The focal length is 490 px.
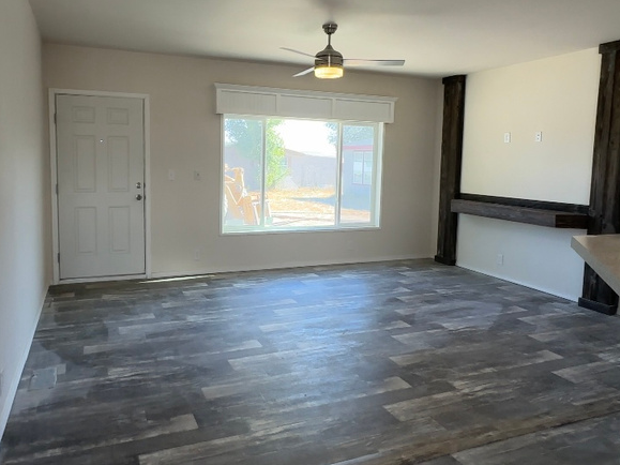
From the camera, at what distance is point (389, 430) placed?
250 cm

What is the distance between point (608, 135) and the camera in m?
4.58

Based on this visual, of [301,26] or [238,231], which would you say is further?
[238,231]

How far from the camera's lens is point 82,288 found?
4.90 meters

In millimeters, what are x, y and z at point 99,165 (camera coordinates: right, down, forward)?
(-2253, -715, 5012)

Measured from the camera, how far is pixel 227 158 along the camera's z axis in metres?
5.68

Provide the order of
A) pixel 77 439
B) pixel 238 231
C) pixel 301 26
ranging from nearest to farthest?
1. pixel 77 439
2. pixel 301 26
3. pixel 238 231

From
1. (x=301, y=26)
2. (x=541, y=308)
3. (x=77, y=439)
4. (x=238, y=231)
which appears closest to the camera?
(x=77, y=439)

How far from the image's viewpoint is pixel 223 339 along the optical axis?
3.64 meters

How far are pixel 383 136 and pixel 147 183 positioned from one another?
314 cm

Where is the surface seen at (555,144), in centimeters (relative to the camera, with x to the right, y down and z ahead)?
(255, -93, 521)

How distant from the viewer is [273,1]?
133 inches

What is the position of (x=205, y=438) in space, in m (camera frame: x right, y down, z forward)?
(-0.51, 0.99, 2.35)

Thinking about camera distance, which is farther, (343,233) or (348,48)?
(343,233)

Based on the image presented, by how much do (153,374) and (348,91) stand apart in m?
4.37

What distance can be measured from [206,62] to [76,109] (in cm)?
149

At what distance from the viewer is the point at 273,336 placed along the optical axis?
12.3 ft

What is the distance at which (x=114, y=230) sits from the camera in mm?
5179

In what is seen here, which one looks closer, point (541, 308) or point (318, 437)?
point (318, 437)

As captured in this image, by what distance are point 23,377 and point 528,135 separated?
529 cm

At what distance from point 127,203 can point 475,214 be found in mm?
4099

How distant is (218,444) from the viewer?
91.3 inches

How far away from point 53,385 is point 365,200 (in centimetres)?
465
